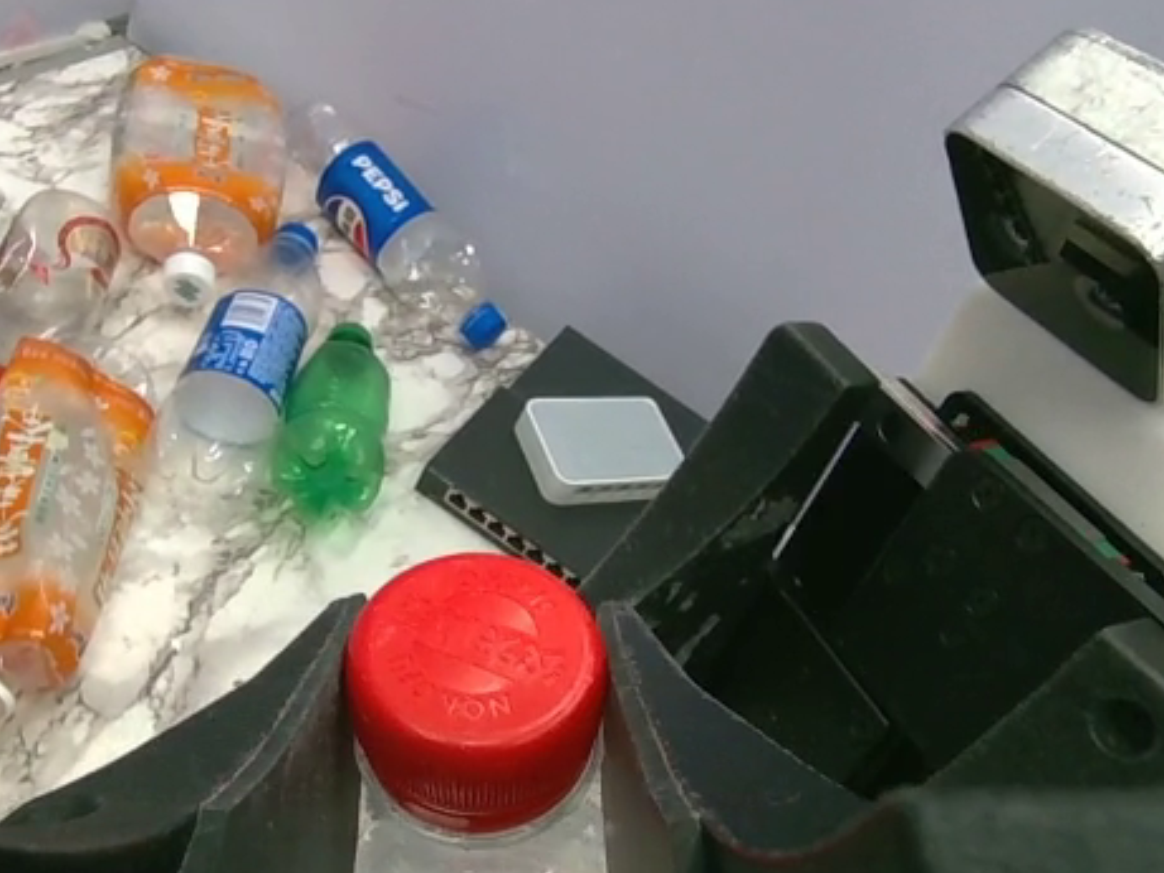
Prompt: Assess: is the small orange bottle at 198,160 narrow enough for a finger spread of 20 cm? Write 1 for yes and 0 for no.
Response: 1

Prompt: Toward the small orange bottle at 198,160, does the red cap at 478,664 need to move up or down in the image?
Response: up

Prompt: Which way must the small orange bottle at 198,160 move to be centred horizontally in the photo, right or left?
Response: right

